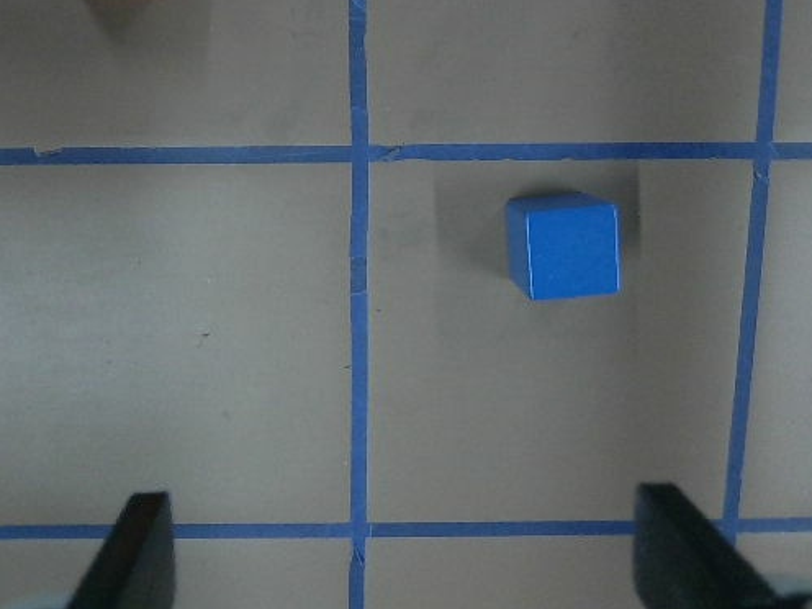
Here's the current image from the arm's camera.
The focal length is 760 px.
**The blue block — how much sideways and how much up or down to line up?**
right: 103mm, up: 27mm

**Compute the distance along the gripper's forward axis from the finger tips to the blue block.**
246mm

